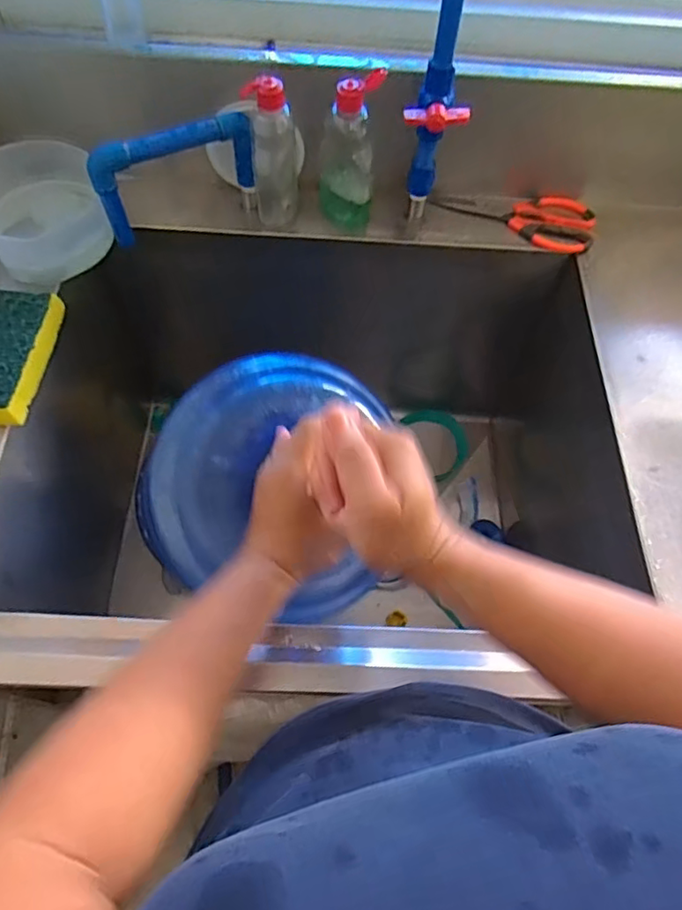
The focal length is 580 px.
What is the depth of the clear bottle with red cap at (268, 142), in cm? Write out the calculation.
Edges: (263, 75), (284, 227)
True size across the view ≈ 16.8 cm
Size in pixels = √((284 - 263)² + (227 - 75)²) = 153 px
Depth = focal length · true size / size in pixels = 580 · 16.8 / 153 = 63.7 cm
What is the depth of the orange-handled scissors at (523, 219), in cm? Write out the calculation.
Edges: (430, 200), (593, 235)
True size across the view ≈ 20.5 cm
Size in pixels = √((593 - 430)² + (235 - 200)²) = 167 px
Depth = focal length · true size / size in pixels = 580 · 20.5 / 167 = 71.2 cm
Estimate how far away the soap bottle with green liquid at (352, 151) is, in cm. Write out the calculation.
Edges: (371, 70), (349, 234)
True size across the view ≈ 18.4 cm
Size in pixels = √((371 - 349)² + (234 - 70)²) = 165 px
Depth = focal length · true size / size in pixels = 580 · 18.4 / 165 = 64.7 cm
